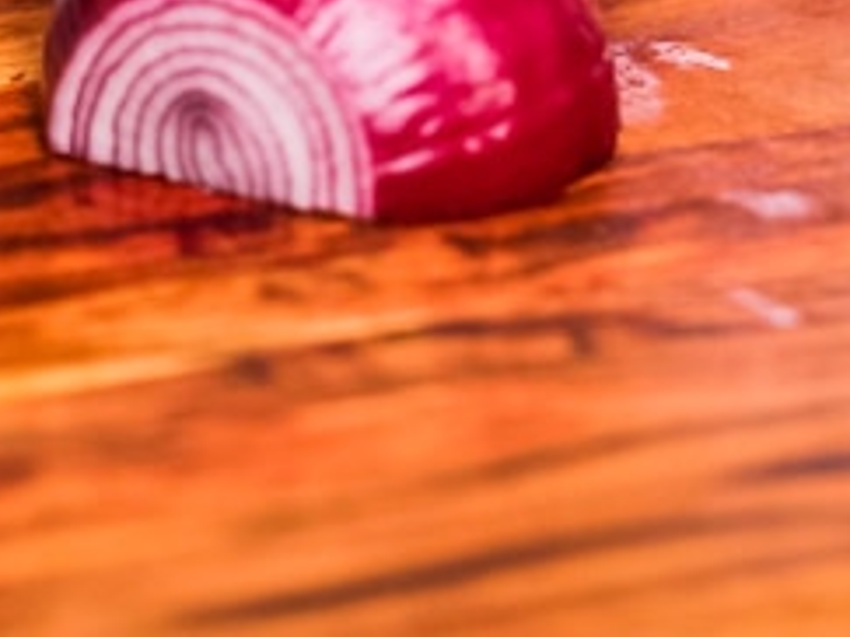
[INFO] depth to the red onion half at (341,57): 51.3 cm
